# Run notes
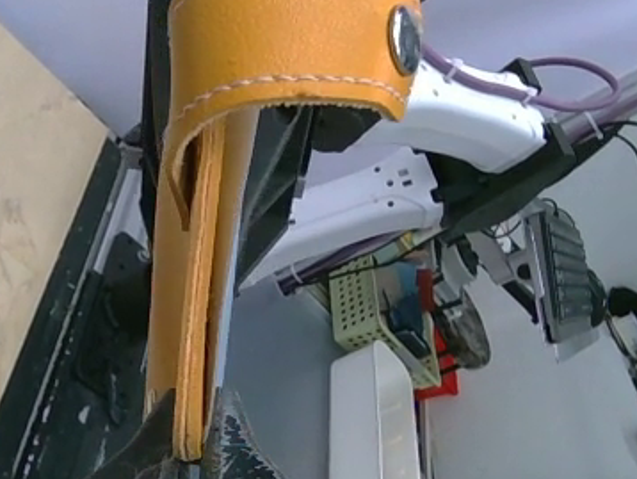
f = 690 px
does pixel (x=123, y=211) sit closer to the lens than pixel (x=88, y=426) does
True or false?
false

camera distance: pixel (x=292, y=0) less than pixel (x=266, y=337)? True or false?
true

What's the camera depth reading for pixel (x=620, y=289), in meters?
approximately 3.187 m

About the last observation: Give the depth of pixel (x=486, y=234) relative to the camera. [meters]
approximately 0.987 m

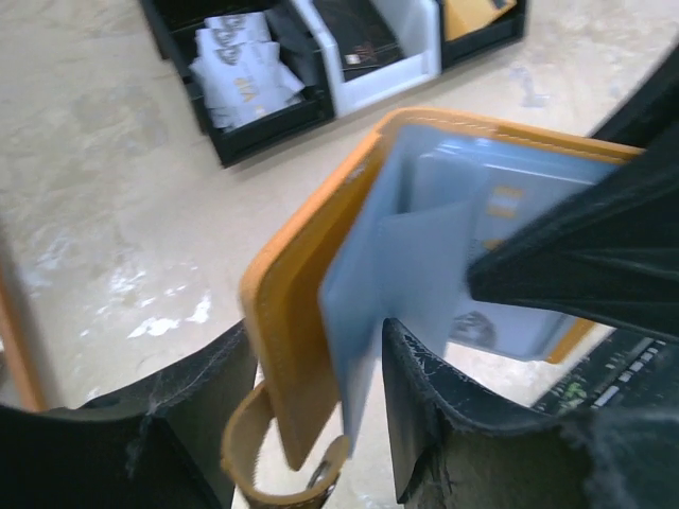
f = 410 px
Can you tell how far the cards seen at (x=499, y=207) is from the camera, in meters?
approximately 0.117 m

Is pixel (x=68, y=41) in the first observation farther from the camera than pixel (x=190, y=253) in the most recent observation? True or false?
true

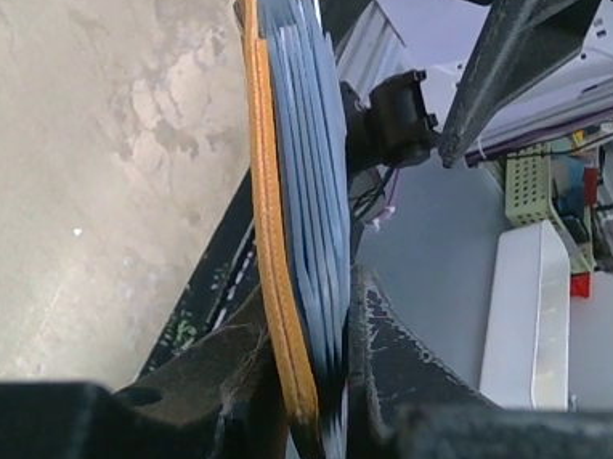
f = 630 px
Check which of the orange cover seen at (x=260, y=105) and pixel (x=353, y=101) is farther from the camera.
pixel (x=353, y=101)

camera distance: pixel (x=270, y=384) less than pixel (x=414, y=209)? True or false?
true

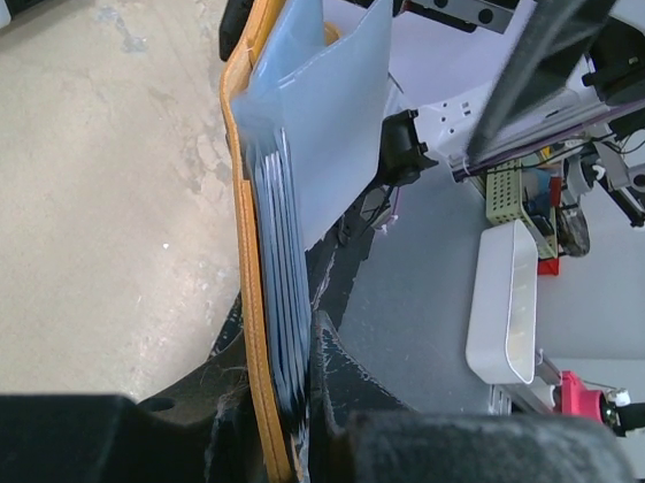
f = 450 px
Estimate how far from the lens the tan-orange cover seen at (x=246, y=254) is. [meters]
approximately 0.082 m

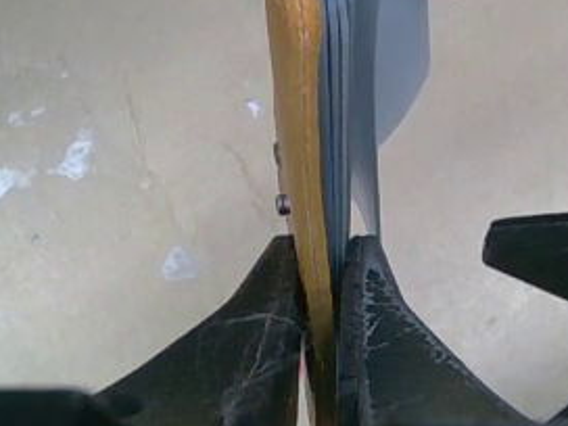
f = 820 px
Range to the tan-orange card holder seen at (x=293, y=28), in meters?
approximately 0.099 m

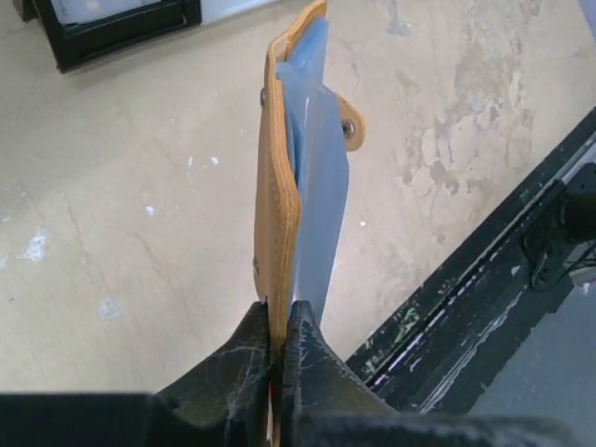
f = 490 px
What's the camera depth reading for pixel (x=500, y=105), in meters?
approximately 0.614 m

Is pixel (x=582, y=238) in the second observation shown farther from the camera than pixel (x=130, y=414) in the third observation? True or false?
true

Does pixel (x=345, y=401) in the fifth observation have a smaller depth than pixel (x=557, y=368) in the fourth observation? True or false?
true

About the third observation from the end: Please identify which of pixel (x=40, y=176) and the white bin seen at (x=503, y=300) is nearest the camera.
pixel (x=40, y=176)

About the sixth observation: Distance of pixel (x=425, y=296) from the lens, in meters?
approximately 0.533 m

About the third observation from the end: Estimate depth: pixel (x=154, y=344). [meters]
approximately 0.421 m

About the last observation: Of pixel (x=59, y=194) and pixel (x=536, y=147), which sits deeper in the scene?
pixel (x=536, y=147)

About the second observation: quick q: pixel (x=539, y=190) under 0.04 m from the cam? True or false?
false

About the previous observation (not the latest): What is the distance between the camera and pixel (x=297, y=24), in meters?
approximately 0.098 m

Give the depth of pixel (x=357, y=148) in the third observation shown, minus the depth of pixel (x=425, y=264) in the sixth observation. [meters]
0.125 m

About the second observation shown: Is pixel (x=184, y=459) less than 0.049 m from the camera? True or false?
false

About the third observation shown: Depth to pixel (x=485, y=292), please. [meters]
approximately 0.919 m

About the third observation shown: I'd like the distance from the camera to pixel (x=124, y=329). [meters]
approximately 0.470 m

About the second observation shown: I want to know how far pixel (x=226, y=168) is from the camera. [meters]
approximately 0.369 m

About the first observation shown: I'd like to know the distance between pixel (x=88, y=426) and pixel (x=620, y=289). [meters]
approximately 3.015 m

